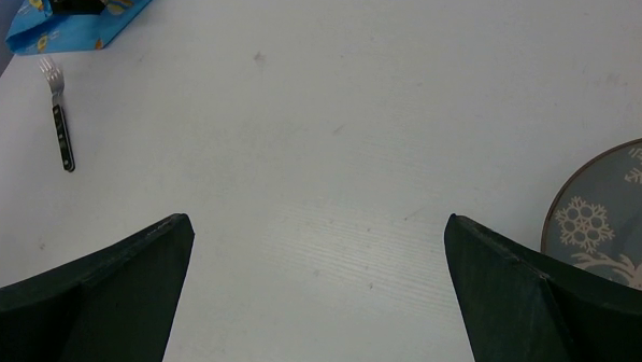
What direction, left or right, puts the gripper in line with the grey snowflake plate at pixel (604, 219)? Looks like right.
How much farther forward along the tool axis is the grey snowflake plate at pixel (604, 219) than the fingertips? About 10.0 centimeters, forward only.
